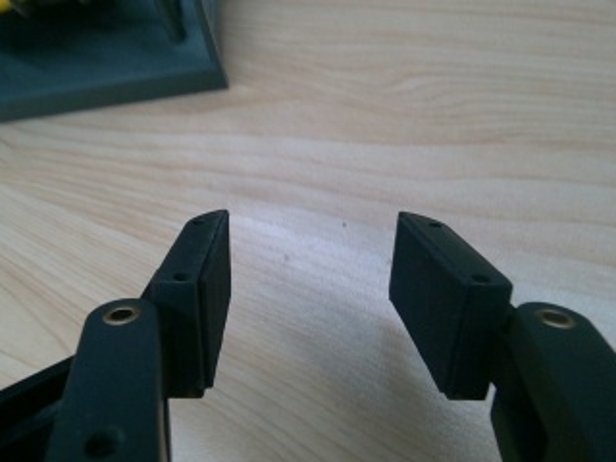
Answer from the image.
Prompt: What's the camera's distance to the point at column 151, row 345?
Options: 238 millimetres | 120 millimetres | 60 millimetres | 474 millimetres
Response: 60 millimetres

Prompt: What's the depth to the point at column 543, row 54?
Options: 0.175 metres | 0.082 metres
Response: 0.175 metres

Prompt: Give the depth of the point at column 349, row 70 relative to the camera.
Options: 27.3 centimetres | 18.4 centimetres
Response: 18.4 centimetres

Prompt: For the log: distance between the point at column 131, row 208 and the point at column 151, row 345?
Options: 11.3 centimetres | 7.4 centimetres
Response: 11.3 centimetres

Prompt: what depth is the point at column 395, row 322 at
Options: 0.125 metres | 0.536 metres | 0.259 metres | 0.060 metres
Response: 0.125 metres

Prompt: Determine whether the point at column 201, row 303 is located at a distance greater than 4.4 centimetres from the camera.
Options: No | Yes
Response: Yes

